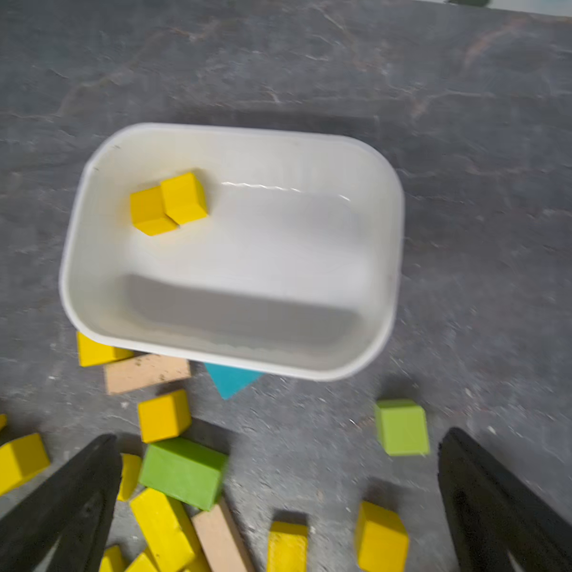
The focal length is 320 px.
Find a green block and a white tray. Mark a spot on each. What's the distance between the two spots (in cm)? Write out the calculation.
Green block: at (182, 467), depth: about 24.5 cm
White tray: at (264, 289), depth: about 29.0 cm
Difference across the image: about 14.0 cm
Depth difference = 29.0 - 24.5 = 4.5 cm
Straight-line distance = sqrt(difference across the image^2 + depth difference^2) = sqrt(14.0^2 + 4.5^2) = 14.7 cm
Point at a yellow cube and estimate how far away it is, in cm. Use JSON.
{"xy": [163, 412], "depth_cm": 25.4}
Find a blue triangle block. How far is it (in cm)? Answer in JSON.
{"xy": [229, 378], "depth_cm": 28.2}
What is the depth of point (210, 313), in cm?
29.1
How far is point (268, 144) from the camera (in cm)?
25.3
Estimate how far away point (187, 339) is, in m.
0.285
